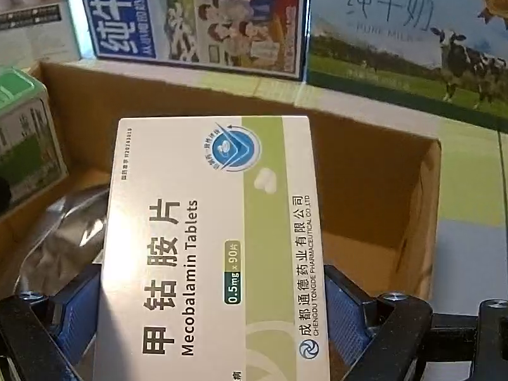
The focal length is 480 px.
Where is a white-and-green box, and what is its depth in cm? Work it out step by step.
Pixel: (213, 277)
Opposite edges: (103, 261), (322, 266)
Span in pixels = √((322 - 103)² + (266 - 261)²) = 219 px
Real span ≈ 6.2 cm
Depth = focal length · real span / span in pixels = 480 · 6.2 / 219 = 13.6 cm
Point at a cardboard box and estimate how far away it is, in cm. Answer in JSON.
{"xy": [446, 20], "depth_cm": 42.6}
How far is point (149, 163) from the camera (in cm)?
14.8
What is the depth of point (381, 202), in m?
0.348
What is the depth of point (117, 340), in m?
0.121
